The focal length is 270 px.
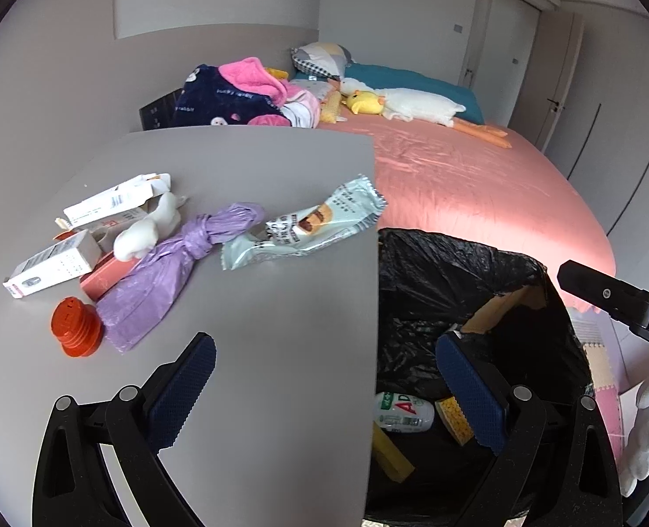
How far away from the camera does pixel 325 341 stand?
0.565 ft

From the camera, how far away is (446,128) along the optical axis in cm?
133.2

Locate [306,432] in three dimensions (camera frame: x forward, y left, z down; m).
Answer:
(0.132, 0.011, 0.095)

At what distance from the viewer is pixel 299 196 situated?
27.0 cm

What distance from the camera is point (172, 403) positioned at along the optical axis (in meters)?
0.07

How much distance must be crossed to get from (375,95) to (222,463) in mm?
1600

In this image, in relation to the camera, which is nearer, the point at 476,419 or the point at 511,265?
the point at 476,419

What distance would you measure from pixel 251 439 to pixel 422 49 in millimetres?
3181

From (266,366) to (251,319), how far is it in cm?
3.5

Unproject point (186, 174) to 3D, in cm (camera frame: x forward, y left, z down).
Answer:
(29.3, 17.1, -11.1)

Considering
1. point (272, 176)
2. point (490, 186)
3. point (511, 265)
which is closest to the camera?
point (272, 176)

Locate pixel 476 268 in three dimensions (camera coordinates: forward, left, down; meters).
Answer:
(0.386, -0.244, 0.008)

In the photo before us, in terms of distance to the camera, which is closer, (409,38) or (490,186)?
(490,186)

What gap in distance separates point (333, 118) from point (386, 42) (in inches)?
74.47

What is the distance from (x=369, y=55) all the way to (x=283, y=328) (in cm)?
299.3

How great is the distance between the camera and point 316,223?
0.722 ft

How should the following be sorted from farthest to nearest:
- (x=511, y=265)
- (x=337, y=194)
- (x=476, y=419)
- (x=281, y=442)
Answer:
(x=511, y=265) → (x=337, y=194) → (x=281, y=442) → (x=476, y=419)

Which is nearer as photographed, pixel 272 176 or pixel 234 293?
pixel 234 293

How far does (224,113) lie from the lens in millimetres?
497

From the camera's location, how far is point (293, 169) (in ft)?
1.01

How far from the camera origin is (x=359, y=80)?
146.4 cm

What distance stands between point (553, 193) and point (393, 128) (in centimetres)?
93.4

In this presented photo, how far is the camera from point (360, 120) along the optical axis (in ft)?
3.97
